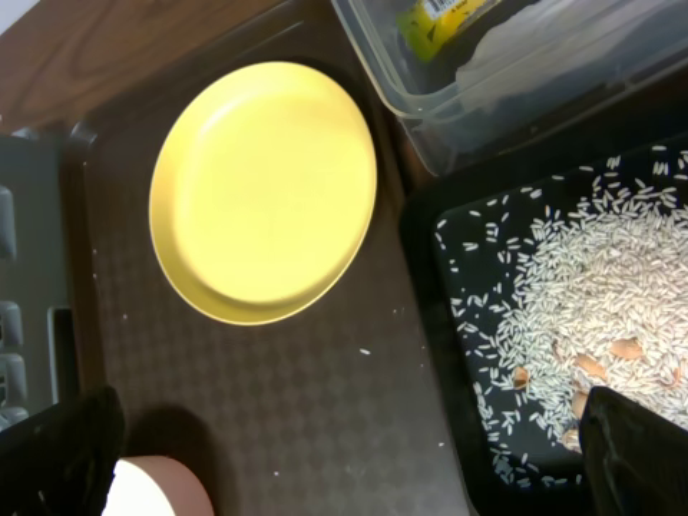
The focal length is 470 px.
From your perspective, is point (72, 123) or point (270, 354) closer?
point (270, 354)

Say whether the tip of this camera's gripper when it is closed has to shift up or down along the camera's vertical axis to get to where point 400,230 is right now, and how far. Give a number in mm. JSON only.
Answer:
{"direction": "up", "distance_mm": 52}

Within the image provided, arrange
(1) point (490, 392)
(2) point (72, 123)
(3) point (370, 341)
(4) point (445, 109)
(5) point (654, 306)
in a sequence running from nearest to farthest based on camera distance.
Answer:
(4) point (445, 109) → (5) point (654, 306) → (1) point (490, 392) → (3) point (370, 341) → (2) point (72, 123)

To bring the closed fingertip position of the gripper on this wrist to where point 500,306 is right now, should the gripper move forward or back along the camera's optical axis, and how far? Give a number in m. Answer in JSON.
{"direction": "forward", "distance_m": 0.173}

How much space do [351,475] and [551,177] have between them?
217 mm

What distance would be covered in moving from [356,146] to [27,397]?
1.064ft

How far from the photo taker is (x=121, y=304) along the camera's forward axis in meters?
0.386

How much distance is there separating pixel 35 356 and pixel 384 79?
1.170 ft

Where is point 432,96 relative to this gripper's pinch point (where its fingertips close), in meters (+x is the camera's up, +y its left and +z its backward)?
(0.104, -0.038, -0.106)

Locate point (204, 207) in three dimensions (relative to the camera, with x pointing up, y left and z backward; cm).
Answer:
(3.9, 10.7, -35.6)

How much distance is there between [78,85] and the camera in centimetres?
44.1

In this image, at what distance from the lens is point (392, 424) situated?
28.5 centimetres

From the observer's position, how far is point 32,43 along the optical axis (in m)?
0.475

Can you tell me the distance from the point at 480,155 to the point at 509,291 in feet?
0.272

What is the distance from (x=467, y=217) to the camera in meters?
0.280

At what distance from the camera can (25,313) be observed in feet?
1.237

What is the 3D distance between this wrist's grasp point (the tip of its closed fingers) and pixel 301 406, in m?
0.227

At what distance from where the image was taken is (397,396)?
0.286 metres

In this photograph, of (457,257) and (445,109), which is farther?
(457,257)

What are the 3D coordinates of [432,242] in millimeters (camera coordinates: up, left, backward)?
(9, -55, -287)

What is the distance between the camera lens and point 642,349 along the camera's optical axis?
236 mm

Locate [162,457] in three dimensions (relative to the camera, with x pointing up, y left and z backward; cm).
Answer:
(-14.8, 13.4, -34.2)

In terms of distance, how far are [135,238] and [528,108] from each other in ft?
1.023

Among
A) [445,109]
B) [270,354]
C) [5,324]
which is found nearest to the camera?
[445,109]

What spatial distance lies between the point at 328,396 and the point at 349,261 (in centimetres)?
8.9

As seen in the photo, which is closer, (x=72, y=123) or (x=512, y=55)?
(x=512, y=55)

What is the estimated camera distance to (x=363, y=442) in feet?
0.956
